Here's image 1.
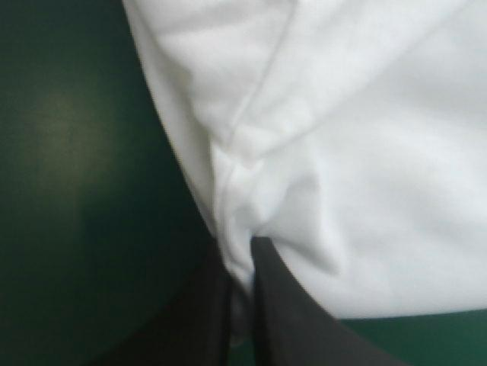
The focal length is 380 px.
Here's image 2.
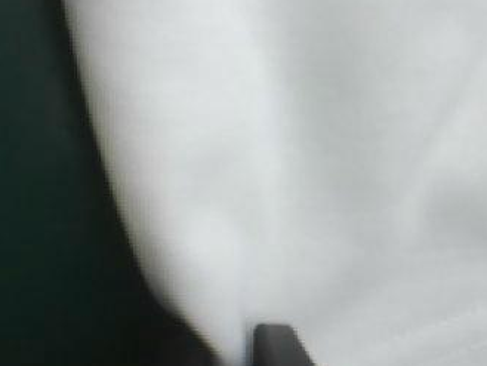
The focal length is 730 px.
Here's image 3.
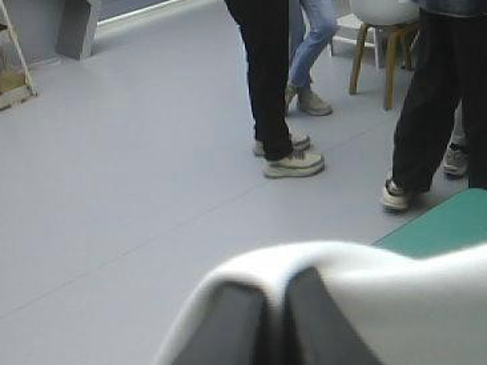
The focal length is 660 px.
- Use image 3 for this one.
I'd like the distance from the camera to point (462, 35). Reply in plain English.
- Somewhere near 178.6 cm.
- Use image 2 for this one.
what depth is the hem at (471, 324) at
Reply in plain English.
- 14.4 cm.
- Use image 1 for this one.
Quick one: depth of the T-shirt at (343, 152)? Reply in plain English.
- It's roughly 11.5 cm from the lens.
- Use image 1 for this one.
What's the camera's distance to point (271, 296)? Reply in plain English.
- 8.1 cm or so.
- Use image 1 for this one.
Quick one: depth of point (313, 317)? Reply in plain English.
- Close to 7.3 cm.
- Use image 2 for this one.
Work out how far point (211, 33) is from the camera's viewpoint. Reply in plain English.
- It's roughly 11.4 cm from the lens.
